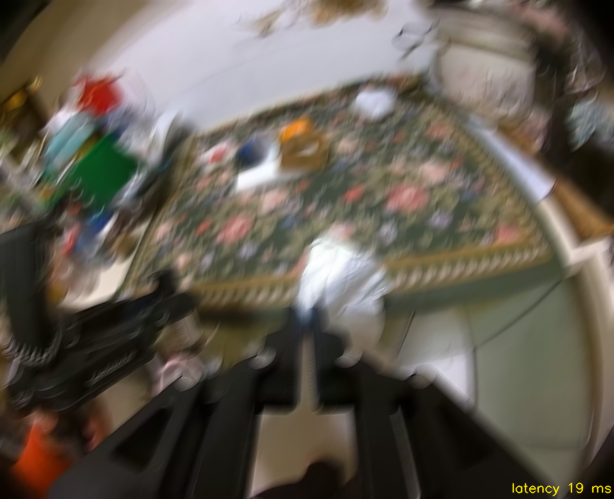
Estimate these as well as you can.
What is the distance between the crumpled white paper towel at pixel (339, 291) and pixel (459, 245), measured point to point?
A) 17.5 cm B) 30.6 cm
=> A) 17.5 cm
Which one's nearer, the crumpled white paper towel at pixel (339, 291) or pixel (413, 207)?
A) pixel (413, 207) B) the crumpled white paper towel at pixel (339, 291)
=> B) the crumpled white paper towel at pixel (339, 291)
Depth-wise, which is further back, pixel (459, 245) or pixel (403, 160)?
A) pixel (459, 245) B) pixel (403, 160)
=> B) pixel (403, 160)
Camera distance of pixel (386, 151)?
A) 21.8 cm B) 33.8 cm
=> B) 33.8 cm
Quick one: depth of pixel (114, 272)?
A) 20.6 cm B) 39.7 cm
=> B) 39.7 cm
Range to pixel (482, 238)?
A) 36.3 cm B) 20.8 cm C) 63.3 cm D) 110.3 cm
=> B) 20.8 cm
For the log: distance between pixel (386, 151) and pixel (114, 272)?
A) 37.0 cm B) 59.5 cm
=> B) 59.5 cm
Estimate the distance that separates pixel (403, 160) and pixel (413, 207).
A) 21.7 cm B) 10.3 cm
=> B) 10.3 cm
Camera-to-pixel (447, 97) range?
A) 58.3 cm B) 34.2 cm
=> B) 34.2 cm
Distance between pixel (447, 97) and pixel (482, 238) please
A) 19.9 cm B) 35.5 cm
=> B) 35.5 cm
